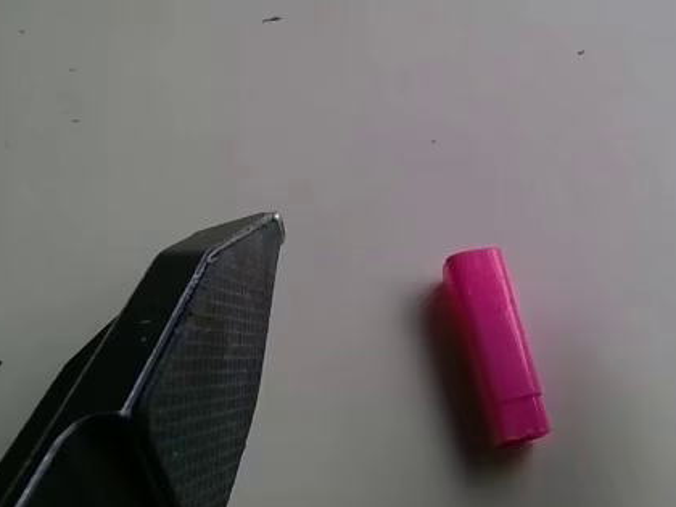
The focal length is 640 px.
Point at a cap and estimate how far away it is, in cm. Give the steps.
Location: (496, 367)
Endpoints: (467, 249), (522, 443)
Span in the image = √((522 − 467)² + (443 − 249)²) = 202 px
Real span ≈ 3.6 cm
Depth = focal length × real span ÷ span in the image = 640 × 3.6 ÷ 202 = 11.4 cm
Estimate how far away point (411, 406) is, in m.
0.116
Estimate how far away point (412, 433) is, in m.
0.113
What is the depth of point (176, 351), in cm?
6.3
